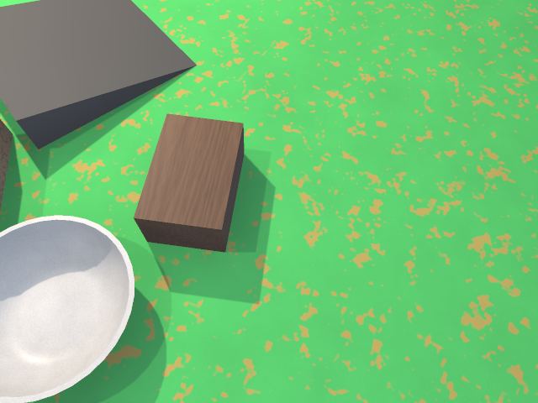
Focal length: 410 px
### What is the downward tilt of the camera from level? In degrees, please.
roughly 62°

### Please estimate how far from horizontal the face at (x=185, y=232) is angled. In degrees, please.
roughly 90°

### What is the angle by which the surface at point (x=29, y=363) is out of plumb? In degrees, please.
roughly 60°

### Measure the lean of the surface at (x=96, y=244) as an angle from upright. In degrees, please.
roughly 35°

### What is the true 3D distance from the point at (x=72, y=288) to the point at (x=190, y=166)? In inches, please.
roughly 4 inches

